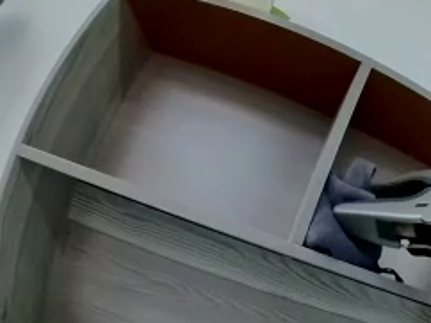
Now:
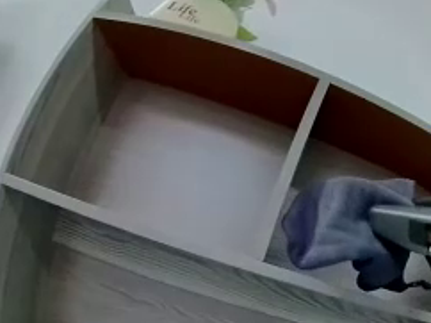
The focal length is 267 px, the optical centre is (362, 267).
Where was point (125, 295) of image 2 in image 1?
[144, 276]
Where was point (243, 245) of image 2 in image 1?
[274, 226]
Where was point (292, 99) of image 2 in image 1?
[331, 82]
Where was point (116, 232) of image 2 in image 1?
[137, 211]
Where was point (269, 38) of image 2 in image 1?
[304, 19]
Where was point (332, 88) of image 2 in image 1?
[374, 73]
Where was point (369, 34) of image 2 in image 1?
[400, 22]
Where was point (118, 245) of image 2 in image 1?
[139, 224]
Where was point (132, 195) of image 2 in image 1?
[154, 173]
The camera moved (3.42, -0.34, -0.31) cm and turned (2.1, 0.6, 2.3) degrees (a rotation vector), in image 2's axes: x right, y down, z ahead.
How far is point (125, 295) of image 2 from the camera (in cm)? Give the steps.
Match in image 1: (144, 276)
Lens distortion: too large to triangulate
Depth by eye ~ 28.9 cm
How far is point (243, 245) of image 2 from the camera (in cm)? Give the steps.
Match in image 1: (274, 226)
Lens distortion: too large to triangulate
Depth by eye ~ 35.3 cm
